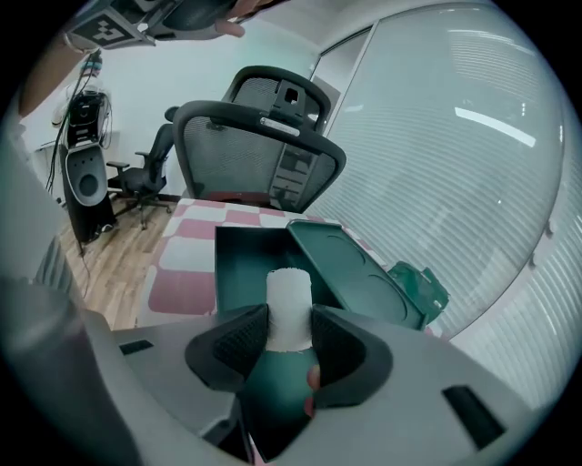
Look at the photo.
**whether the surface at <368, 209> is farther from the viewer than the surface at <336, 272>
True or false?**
true

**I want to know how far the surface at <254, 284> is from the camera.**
0.184m

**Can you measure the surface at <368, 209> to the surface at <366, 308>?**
0.503m

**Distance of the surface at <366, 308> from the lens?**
0.137m

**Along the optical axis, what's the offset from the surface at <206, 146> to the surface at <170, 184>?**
0.868m

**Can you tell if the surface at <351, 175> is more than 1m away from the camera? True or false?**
false

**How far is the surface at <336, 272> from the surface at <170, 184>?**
1.784m

